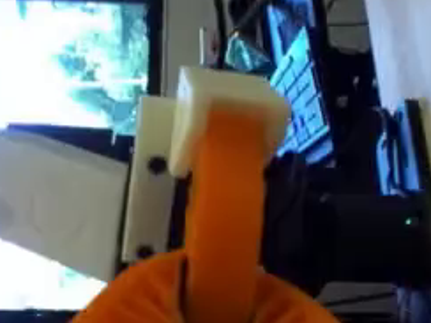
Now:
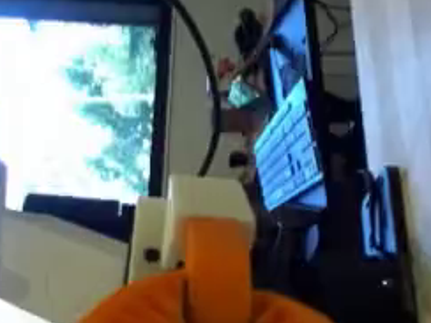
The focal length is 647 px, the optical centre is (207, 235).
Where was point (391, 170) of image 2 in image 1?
[409, 103]
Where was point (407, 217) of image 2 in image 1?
[430, 151]
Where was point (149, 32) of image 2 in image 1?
[140, 13]
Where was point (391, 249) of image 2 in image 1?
[413, 187]
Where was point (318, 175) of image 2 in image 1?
[324, 128]
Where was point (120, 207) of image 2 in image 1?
[114, 137]
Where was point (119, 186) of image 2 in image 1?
hidden
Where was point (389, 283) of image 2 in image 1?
[413, 222]
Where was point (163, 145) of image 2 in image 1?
hidden
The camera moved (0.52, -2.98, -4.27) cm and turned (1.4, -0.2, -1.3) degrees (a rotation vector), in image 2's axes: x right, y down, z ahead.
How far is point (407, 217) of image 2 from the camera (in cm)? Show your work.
In image 1: (430, 151)
Lens distortion: small
Corrected for the turn = (430, 151) rotated by (-1.4, 0.2, 1.3) degrees = (434, 172)
Parallax in y = 172 − 217 = -45 px
Pixels from centre = 172 − 235 = -63 px
Depth = (focal length × move down − pixels from centre × move ahead) ÷ parallax = (647 × (-2.98) − (-63) × (-4.27)) ÷ (-45) = (-1928.06 − 269.01) ÷ (-45) = -2197.07 ÷ (-45) = 48.8 cm
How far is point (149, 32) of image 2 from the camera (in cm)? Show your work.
In image 1: (140, 13)
Lens distortion: small
Corrected for the turn = (140, 13) rotated by (-1.4, 0.2, 1.3) degrees = (148, 29)
Parallax in y = 29 − 32 = -3 px, too small to triangulate
Depth ≈ 280.8 cm
